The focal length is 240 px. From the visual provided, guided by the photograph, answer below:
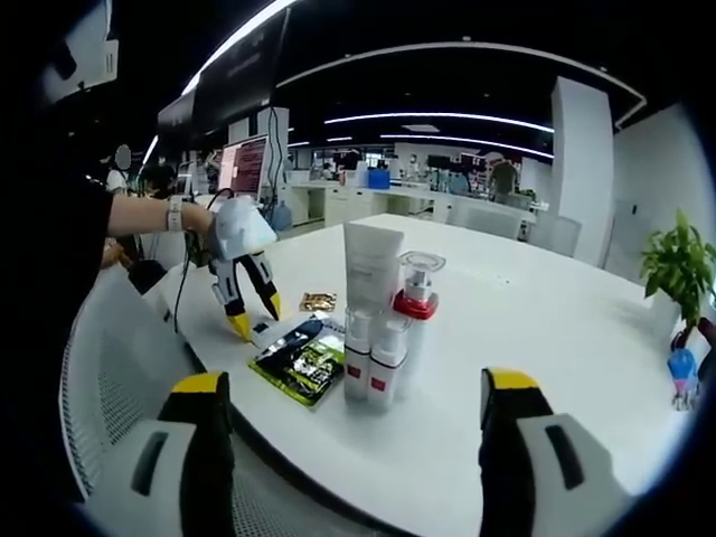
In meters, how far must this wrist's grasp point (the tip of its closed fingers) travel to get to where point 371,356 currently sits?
0.073

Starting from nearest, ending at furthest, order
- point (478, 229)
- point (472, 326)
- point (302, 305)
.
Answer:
point (472, 326) → point (302, 305) → point (478, 229)

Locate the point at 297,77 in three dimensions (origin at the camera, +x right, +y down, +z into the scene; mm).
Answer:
(-993, -3269, 2971)

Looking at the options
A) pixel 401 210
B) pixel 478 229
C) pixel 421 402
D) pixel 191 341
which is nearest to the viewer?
pixel 421 402

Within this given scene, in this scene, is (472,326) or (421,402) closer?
(421,402)

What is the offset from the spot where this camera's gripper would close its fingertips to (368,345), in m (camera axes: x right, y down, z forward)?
(0.001, 0.012, 0.071)

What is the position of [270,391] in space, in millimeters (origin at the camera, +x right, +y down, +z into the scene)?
(-101, 147, 242)

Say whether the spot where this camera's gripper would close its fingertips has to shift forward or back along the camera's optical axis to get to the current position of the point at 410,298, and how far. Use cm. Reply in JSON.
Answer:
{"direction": "forward", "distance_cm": 7.2}

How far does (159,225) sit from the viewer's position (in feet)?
0.816

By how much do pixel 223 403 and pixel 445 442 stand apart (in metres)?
0.218

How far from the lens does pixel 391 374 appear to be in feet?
0.633

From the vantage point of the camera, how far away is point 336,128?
497.3 cm

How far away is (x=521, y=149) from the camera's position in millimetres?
3710

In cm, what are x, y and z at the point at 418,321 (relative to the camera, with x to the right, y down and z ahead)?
(5.5, 4.6, 19.3)

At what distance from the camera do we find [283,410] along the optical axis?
21.8 centimetres

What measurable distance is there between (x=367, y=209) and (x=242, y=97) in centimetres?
245.2

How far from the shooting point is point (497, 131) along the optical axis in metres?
3.839

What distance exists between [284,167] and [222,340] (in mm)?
4087

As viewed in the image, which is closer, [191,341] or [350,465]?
[350,465]

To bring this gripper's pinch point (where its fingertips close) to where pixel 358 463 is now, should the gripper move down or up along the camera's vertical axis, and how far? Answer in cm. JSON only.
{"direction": "down", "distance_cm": 12.7}

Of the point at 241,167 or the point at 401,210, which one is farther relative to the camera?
the point at 401,210

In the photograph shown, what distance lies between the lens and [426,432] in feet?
0.636

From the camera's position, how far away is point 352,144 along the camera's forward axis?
5.093 meters

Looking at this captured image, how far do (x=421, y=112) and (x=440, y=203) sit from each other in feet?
9.961

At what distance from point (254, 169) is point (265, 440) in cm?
73.7

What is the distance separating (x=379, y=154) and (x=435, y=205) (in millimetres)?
3250

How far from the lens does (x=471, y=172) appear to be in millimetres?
4115
